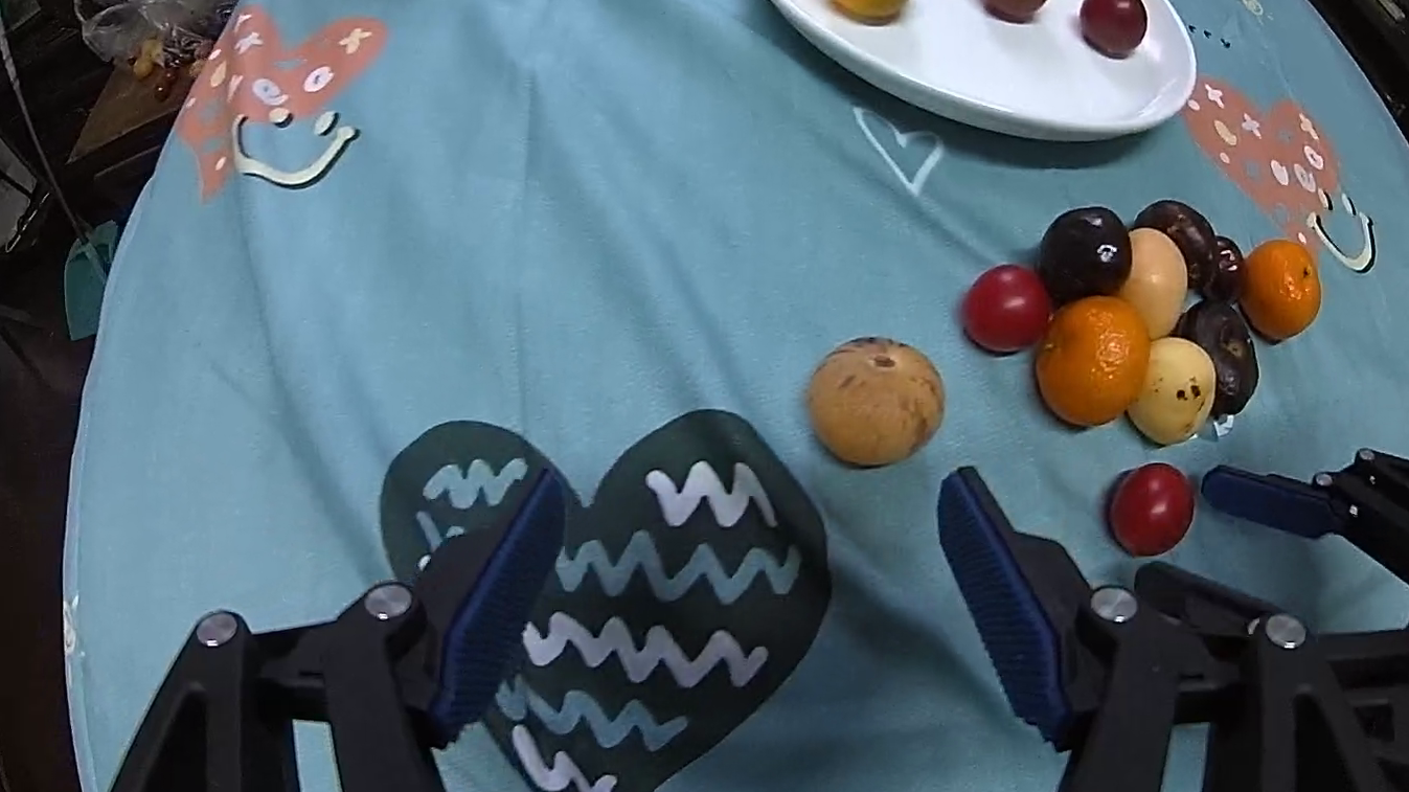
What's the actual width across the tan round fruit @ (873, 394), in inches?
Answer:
1.6
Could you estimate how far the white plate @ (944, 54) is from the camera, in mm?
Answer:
287
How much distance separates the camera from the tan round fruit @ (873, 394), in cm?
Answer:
18.0
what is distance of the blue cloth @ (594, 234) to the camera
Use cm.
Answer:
23.3
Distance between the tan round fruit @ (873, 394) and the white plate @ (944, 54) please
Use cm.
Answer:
19.3
